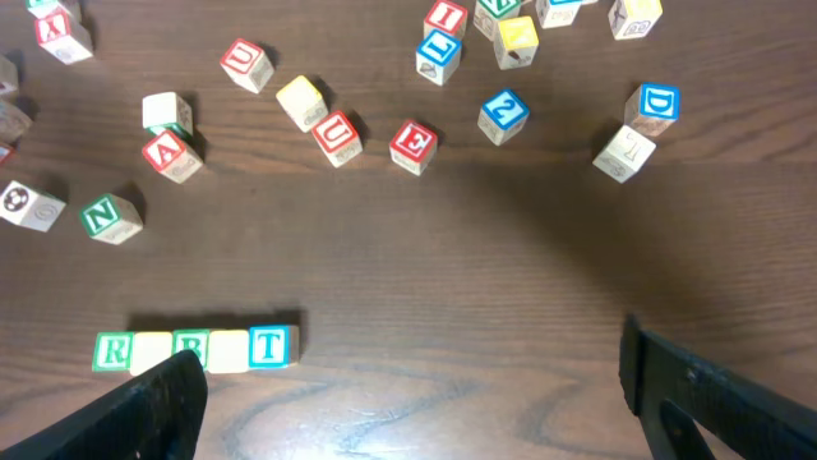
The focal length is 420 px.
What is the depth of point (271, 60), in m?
0.403
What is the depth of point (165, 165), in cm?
34.7
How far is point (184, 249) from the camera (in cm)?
36.1
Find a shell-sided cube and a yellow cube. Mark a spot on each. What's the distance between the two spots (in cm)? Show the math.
Shell-sided cube: at (299, 96), depth ≈ 35.6 cm
Yellow cube: at (227, 350), depth ≈ 30.8 cm
Difference across the image ≈ 20.9 cm
Depth difference = 35.6 − 30.8 = 4.8 cm
Distance = √(difference across the image² + depth difference²) = √(20.9² + 4.8²) = 21.4 cm
